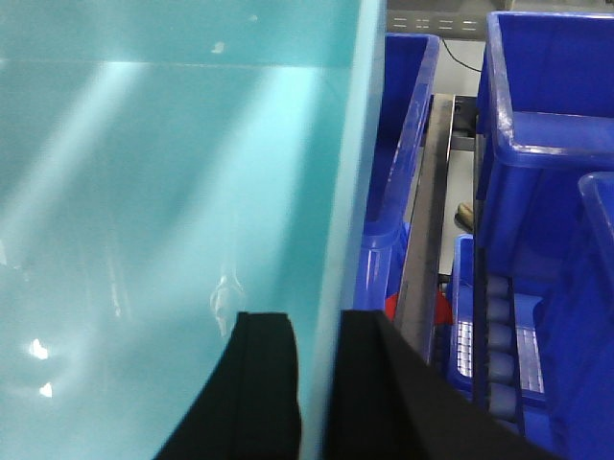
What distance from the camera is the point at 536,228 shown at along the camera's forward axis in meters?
0.492

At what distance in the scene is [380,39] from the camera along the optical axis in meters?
0.190

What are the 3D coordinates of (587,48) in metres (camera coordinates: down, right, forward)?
(-0.259, 0.437, 0.744)

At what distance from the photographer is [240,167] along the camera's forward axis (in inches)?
9.44

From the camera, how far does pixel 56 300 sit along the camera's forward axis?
0.238 m

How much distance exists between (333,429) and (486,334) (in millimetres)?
451

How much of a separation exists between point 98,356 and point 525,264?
0.455 metres

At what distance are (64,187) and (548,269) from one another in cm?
48.4

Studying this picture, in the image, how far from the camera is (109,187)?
233 millimetres

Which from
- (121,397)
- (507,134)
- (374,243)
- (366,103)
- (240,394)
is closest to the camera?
(240,394)

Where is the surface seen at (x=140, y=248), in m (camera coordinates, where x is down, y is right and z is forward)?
(0.017, -0.083, 0.238)

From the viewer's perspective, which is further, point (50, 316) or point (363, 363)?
point (50, 316)

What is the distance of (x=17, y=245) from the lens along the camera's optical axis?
0.767 ft

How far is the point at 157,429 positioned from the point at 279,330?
0.147m

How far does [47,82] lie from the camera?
0.237m

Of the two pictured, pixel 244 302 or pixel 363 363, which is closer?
pixel 363 363

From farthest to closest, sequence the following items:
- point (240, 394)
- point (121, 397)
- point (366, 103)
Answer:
point (121, 397)
point (366, 103)
point (240, 394)

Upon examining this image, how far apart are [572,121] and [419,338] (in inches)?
20.93

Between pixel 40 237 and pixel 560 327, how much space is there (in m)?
0.406

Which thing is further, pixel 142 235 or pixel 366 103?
pixel 142 235

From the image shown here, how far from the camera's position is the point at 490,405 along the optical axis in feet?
1.424

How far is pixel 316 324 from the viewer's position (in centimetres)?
23.9

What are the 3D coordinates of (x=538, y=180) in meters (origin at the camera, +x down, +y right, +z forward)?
(-0.032, 0.217, 0.448)
